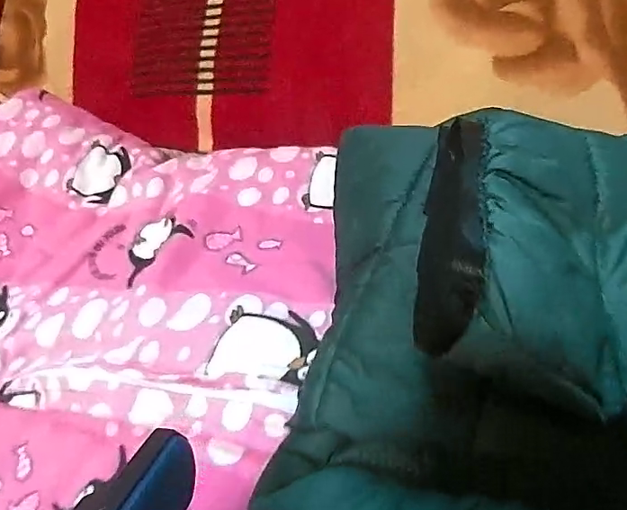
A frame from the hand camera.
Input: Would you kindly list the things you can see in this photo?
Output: I can see a pink patterned fabric, a green quilted item with a black strip, a red and tan patterned fabric behind them, and a dark blue object at the bottom edge.
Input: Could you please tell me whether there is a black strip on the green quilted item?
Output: Yes, there is.
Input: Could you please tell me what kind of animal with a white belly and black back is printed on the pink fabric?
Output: A penguin
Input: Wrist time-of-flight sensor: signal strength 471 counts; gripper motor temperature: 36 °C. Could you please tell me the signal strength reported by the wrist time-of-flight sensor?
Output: The wrist time-of-flight sensor reports a signal strength of 471 counts.
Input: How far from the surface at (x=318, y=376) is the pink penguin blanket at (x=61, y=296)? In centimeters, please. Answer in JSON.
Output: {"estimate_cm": 18.2}
